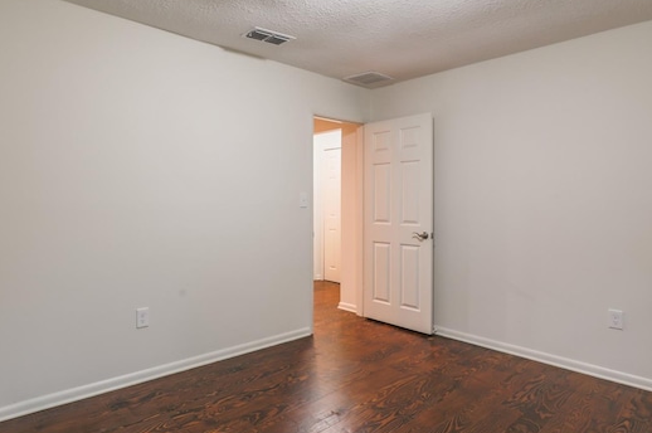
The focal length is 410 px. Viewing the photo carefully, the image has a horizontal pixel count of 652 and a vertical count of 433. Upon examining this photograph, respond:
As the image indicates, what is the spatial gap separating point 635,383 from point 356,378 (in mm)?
1818

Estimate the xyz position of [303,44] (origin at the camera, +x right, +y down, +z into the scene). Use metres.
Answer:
(-0.17, -1.31, 3.09)

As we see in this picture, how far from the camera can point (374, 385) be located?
2.80 m

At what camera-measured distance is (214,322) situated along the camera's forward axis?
315 cm

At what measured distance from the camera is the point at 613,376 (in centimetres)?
301

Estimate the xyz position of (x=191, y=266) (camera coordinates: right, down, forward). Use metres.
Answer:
(-0.99, 0.36, 3.01)

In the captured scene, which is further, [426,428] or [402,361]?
[402,361]

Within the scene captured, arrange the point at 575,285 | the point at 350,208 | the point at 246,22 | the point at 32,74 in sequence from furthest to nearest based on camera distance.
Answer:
the point at 350,208
the point at 575,285
the point at 246,22
the point at 32,74

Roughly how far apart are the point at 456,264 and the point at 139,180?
2.75m

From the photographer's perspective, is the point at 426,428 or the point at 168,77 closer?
the point at 426,428

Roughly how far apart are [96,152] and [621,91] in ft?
11.5

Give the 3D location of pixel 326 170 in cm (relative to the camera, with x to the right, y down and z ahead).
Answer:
(0, -72, 642)

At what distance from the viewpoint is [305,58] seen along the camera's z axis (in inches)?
134

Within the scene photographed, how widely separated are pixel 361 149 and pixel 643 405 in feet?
9.59

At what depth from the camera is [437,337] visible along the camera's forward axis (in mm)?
3852

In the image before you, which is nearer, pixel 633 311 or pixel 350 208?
pixel 633 311

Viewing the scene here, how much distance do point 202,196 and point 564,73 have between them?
285 cm

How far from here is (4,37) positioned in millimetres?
2140

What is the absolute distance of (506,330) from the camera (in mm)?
3528

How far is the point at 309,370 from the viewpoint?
3025 millimetres

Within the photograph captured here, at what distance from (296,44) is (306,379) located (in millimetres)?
2427

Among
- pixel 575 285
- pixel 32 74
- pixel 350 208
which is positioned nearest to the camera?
pixel 32 74

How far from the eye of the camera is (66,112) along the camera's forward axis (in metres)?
2.37
